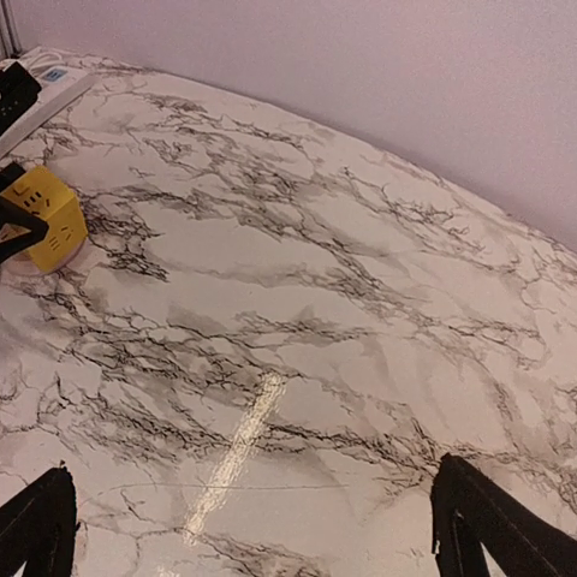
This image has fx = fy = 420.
From the wrist camera view, how far is the yellow plug cube from the fingertips (centimeters)?
31.3
